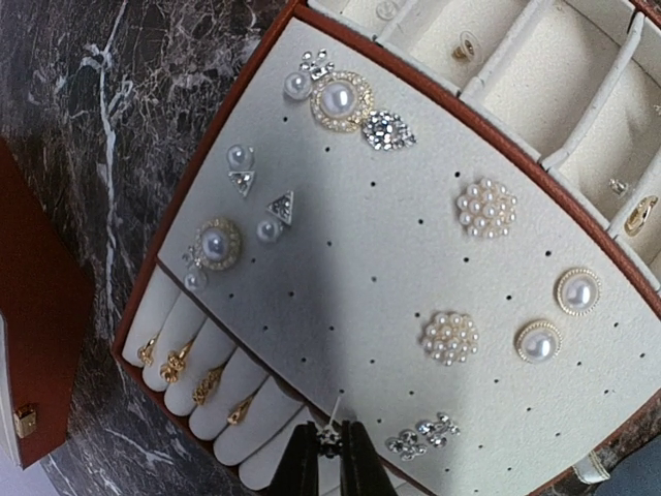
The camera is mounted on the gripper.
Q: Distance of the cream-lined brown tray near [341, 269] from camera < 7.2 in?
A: yep
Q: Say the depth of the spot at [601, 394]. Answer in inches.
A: The depth is 2.8 in.
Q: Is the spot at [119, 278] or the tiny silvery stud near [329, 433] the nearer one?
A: Going with the tiny silvery stud near [329, 433].
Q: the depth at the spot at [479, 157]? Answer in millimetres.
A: Close to 73 mm.
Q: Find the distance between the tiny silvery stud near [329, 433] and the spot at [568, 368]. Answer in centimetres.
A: About 6.6 cm apart.
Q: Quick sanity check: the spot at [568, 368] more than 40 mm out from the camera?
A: yep
